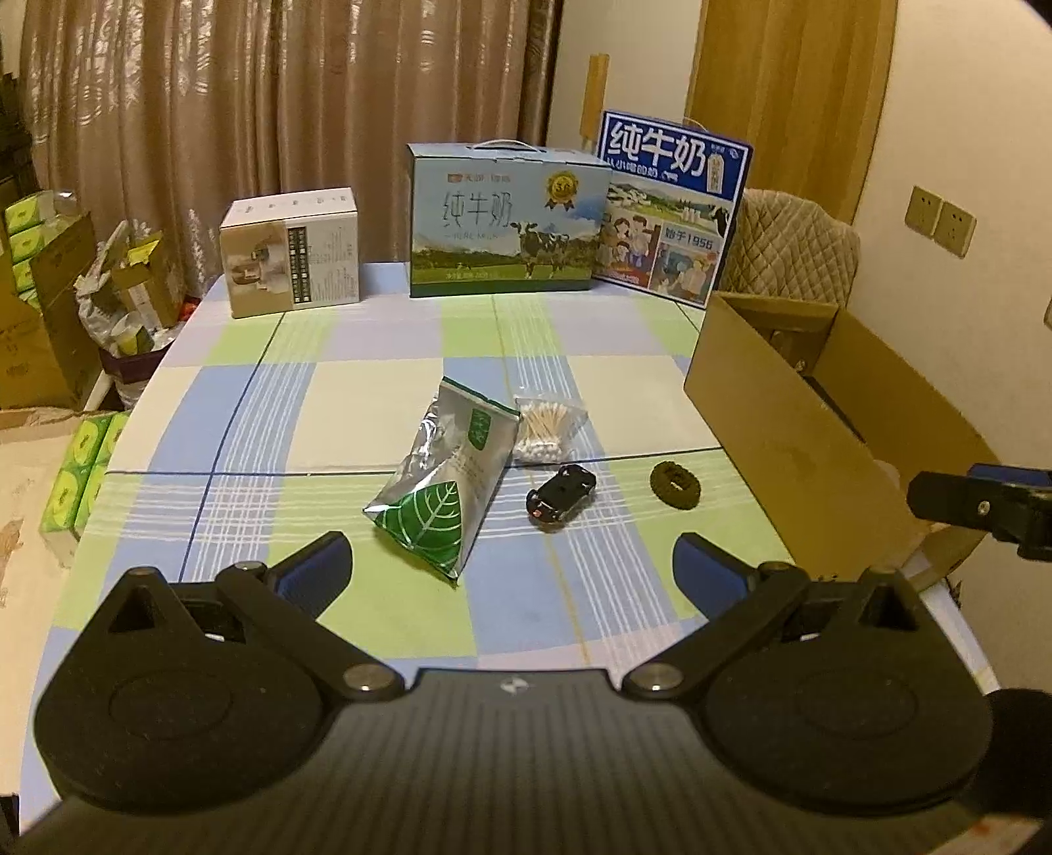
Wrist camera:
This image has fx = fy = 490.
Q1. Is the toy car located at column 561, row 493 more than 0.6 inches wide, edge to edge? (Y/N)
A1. Y

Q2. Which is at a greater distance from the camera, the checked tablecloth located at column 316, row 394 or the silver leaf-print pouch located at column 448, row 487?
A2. The checked tablecloth

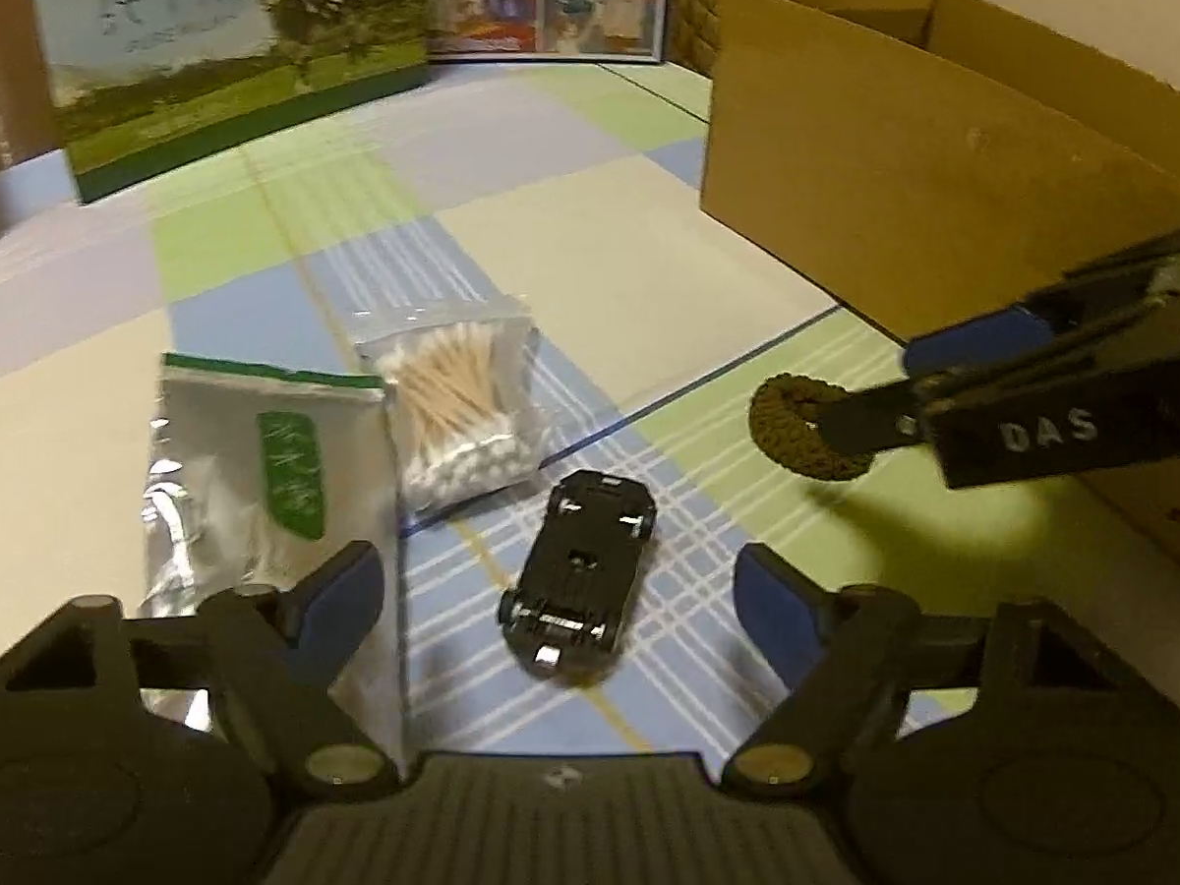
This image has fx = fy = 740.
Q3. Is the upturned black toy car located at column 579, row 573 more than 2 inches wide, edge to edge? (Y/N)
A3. N

